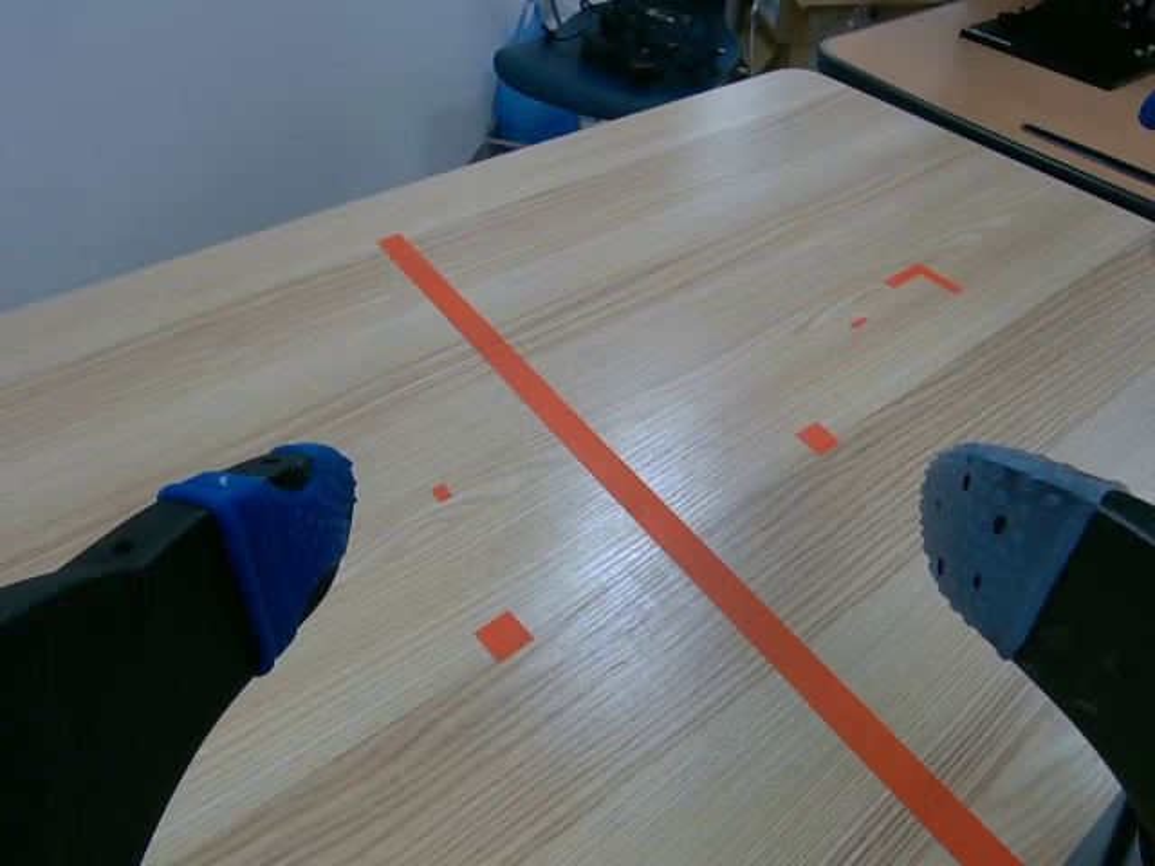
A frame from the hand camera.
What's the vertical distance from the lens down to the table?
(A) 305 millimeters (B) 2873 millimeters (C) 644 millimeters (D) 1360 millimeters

(A) 305 millimeters

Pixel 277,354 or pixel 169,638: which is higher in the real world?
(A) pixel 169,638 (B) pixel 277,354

(A) pixel 169,638

